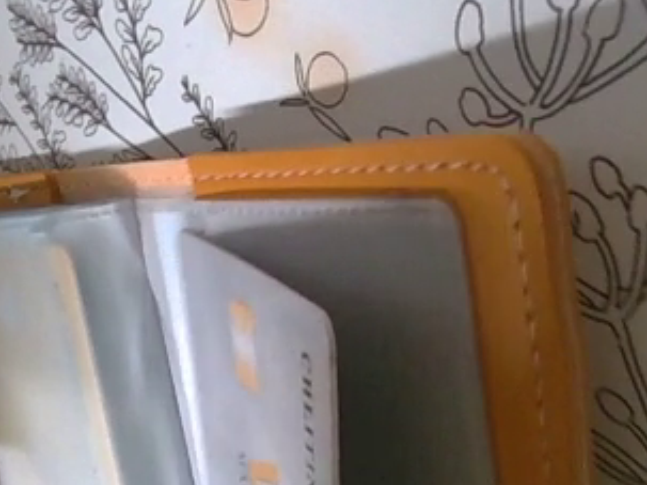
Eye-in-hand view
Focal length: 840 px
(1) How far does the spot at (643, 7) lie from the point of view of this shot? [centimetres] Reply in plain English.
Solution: Maybe 8.0 cm.
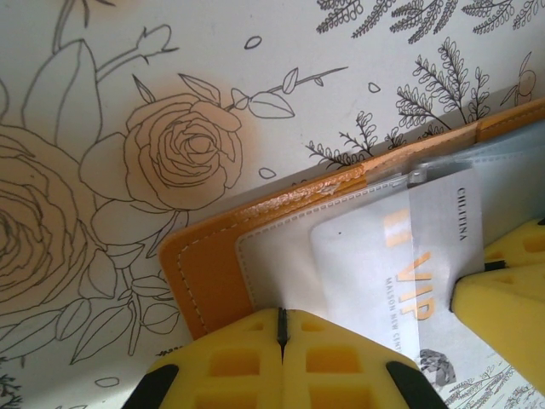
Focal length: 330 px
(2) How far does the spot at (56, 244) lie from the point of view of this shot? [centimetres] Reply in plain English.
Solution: Maybe 6.8 cm.
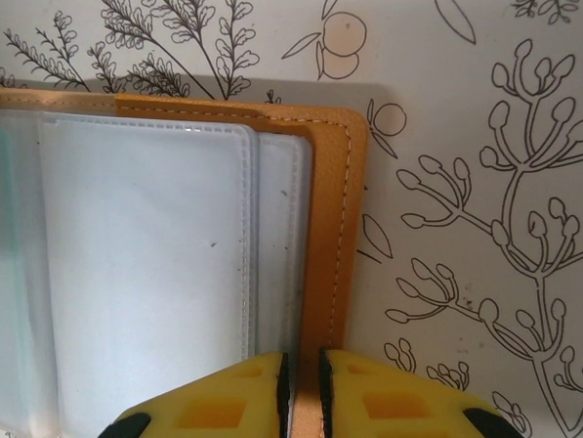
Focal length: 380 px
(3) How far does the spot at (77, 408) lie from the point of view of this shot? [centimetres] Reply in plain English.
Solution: Maybe 10.9 cm.
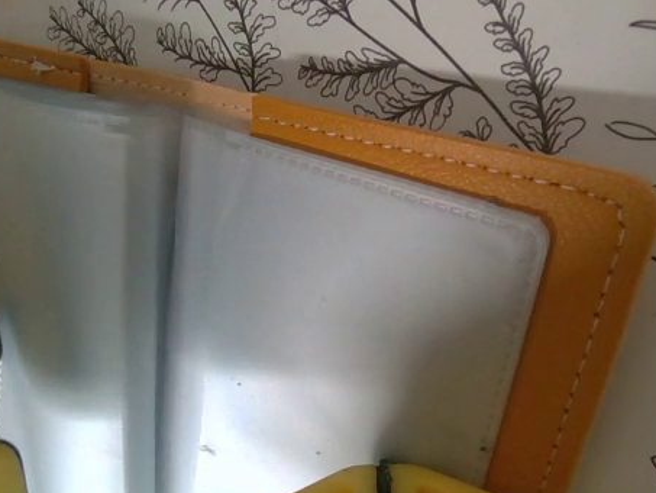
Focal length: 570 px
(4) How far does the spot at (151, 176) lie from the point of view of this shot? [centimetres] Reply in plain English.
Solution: Maybe 9.7 cm.
